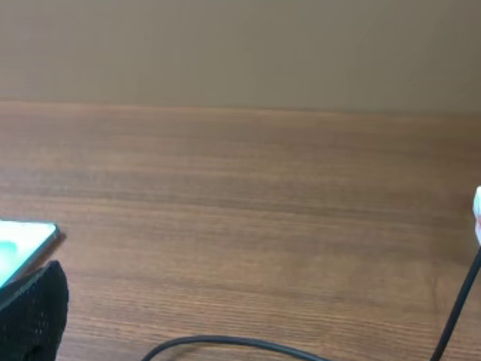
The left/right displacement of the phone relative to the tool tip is 0.237 m to the left.
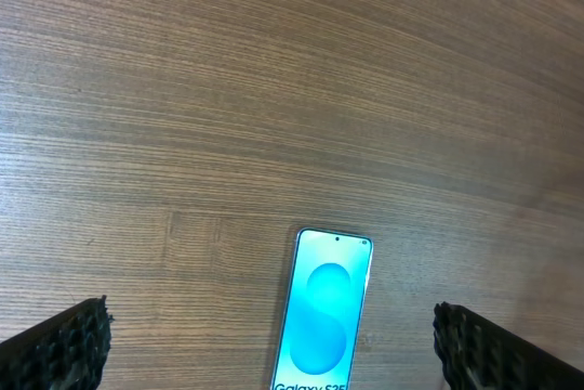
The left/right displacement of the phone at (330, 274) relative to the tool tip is 0.043 m to the right.
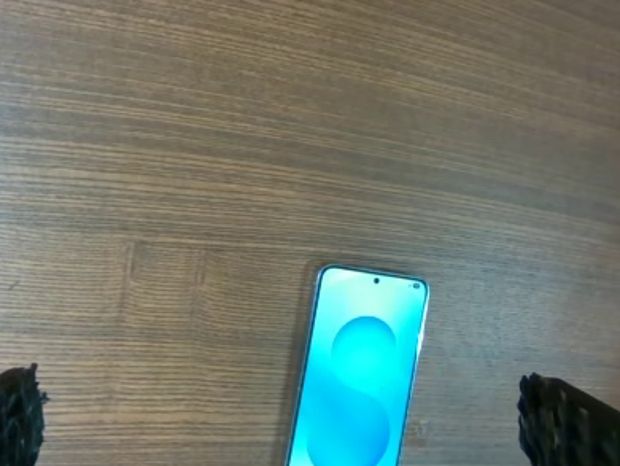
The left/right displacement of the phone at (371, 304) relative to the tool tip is 0.046 m to the right.
